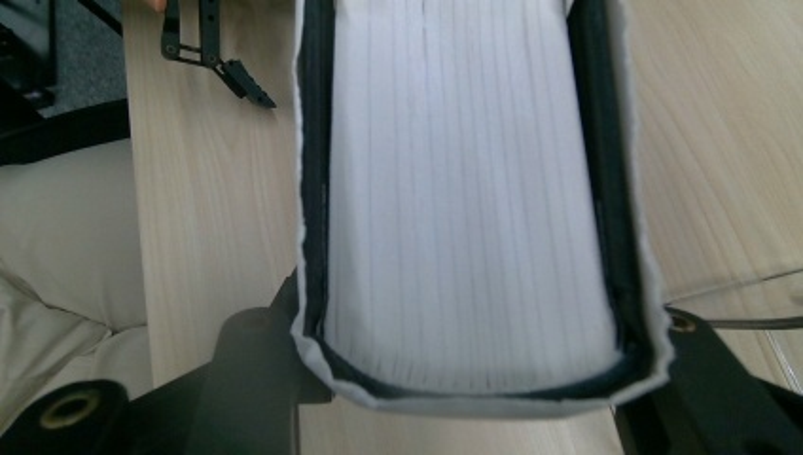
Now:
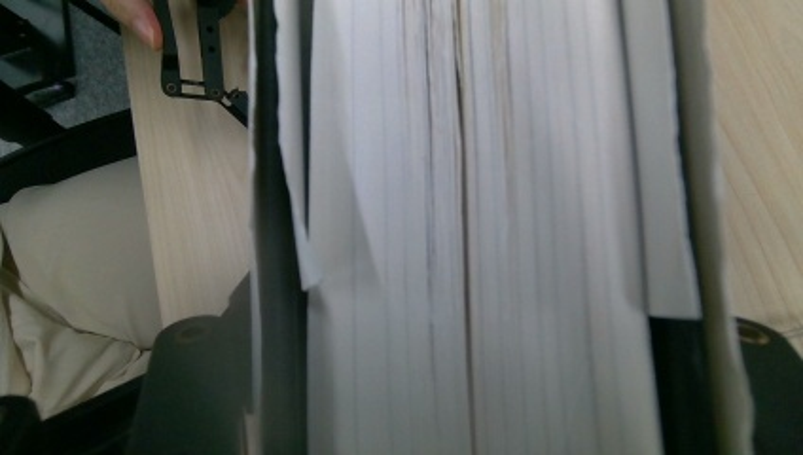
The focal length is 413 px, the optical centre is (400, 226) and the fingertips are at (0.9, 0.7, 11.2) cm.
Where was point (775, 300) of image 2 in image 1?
[719, 262]
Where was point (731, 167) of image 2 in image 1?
[676, 146]
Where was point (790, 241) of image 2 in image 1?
[730, 212]
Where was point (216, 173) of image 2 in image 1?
[207, 141]
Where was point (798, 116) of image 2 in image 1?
[731, 108]
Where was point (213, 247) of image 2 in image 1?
[200, 212]
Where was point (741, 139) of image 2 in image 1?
[685, 124]
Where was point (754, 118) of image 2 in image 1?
[696, 107]
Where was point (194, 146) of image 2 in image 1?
[185, 114]
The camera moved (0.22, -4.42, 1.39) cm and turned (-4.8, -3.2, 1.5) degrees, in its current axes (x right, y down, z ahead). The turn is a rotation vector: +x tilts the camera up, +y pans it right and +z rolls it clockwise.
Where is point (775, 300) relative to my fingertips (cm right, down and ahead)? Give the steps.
Match in image 1: (719, 262)
Lens distortion: small
With the camera's turn undone = (719, 262) rotated by (4.8, 3.2, -1.5) degrees = (757, 219)
Shift in y = 219 - 300 = -81 px
Pixels from centre = 219 - 226 = -7 px
Depth = (focal length × move down - pixels from centre × move ahead) / shift = (413 × (-4.42) - (-7) × 1.39) / (-81) = (-1825.46 - (-9.73)) / (-81) = -1815.73 / (-81) = 22.4 cm
Right of the camera ≈ 20.5 cm
Down from the camera ≈ 4.1 cm
From the fingertips = (right, down, depth) - fingertips = (20.5, 4.1, 22.4) - (0.9, 0.7, 11.2) = (19.6, 3.4, 11.2) cm
If I closed now, would that point be between the fingertips? no
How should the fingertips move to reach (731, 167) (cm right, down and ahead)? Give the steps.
Match in image 1: (676, 146)
Lens distortion: small
With the camera's turn undone = (676, 146) rotated by (4.8, 3.2, -1.5) degrees = (714, 97)
Shift in y = 97 - 167 = -70 px
Pixels from centre = 97 - 226 = -129 px
Depth = (focal length × move down - pixels from centre × move ahead) / shift = (413 × (-4.42) - (-129) × 1.39) / (-70) = (-1825.46 - (-179.31)) / (-70) = -1646.15 / (-70) = 23.5 cm
Right of the camera ≈ 19.0 cm
Down from the camera ≈ -3.4 cm
From the fingertips = (right, down, depth) - fingertips = (19.0, -3.4, 23.5) - (0.9, 0.7, 11.2) = (18.1, -4.1, 12.3) cm
If I closed now, would that point be between the fingertips? no
